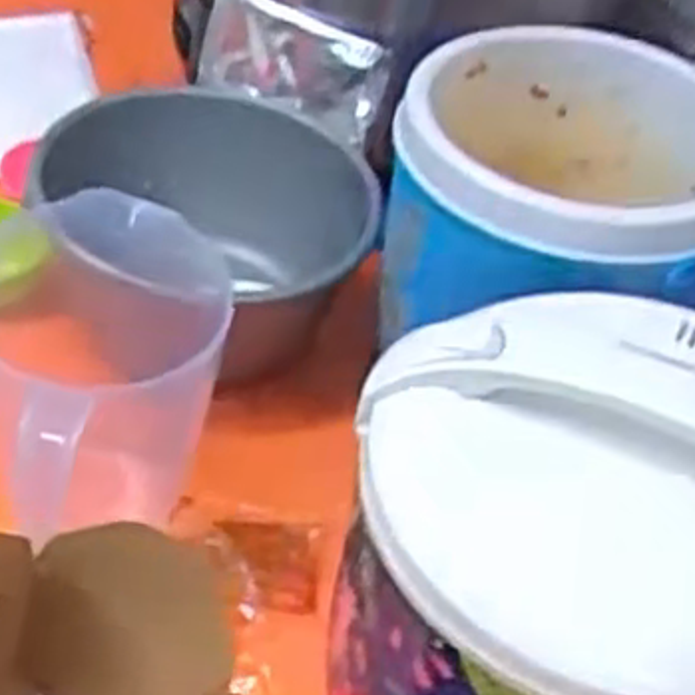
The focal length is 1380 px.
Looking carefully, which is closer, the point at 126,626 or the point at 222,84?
the point at 126,626

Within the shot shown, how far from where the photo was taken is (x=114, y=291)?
33.88 inches

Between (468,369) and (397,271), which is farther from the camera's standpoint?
(397,271)

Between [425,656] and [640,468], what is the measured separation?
0.413ft

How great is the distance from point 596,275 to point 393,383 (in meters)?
0.164

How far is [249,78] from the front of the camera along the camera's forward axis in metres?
1.042

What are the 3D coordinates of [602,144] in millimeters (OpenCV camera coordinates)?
(172, -138, 944)

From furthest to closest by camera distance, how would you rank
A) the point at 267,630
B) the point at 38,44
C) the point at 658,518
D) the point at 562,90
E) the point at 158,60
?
the point at 158,60 > the point at 38,44 > the point at 562,90 > the point at 267,630 > the point at 658,518

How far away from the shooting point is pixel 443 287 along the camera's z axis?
0.841 m

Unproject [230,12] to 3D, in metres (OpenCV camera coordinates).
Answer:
(-0.088, -0.250, 1.018)

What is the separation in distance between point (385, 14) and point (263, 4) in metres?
0.111

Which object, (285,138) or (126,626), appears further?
(285,138)

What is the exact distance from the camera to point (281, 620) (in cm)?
80.9

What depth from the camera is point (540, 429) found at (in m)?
0.634

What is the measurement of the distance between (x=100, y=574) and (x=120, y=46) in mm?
1059

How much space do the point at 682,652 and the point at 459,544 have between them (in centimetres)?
11.1

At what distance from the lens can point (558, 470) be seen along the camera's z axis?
25.07 inches

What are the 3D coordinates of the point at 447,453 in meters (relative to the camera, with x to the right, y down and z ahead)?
(0.046, 0.049, 0.654)

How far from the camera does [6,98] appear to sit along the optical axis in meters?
1.268

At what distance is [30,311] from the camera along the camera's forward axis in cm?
91.1

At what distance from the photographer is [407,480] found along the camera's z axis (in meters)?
0.666

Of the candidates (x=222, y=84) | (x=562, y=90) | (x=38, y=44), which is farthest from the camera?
(x=38, y=44)

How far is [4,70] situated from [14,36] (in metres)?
0.035
